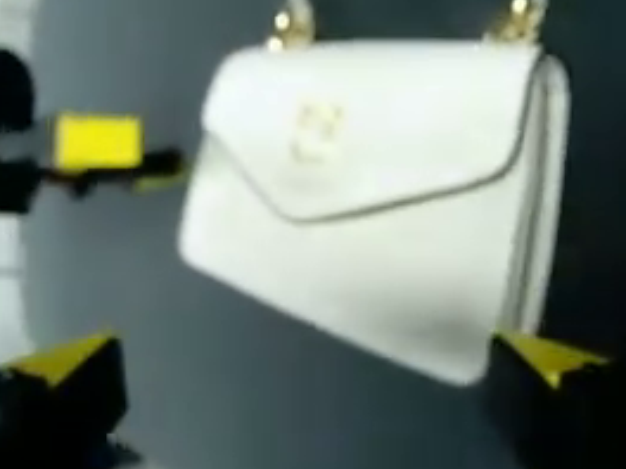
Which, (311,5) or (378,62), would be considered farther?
(311,5)

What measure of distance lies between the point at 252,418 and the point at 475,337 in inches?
9.39

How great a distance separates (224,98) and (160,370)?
299 mm

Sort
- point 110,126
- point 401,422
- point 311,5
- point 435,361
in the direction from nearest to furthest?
point 435,361 → point 110,126 → point 401,422 → point 311,5

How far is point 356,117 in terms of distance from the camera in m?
0.212

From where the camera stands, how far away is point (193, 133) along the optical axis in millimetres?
404

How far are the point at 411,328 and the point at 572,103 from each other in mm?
121

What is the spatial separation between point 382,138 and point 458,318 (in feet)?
0.257

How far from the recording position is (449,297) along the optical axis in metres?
0.185

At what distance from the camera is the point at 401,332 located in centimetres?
20.0

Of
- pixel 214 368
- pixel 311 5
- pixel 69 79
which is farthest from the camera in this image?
pixel 69 79

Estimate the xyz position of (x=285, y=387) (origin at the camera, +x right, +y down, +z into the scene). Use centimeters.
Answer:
(-1.8, 10.6, 33.8)

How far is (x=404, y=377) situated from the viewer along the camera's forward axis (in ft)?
0.887

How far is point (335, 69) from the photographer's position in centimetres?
22.5

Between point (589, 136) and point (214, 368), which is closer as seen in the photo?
point (589, 136)

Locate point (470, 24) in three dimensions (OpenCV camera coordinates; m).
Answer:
(0.081, -0.103, 0.230)

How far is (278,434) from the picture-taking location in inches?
13.64

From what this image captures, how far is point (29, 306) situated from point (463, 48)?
89.9 centimetres

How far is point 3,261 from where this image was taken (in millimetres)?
2364

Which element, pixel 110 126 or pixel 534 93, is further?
pixel 110 126

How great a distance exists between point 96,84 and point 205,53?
248 mm

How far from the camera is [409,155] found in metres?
0.193

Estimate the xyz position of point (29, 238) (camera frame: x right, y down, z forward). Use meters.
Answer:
(-0.504, 0.023, 0.804)
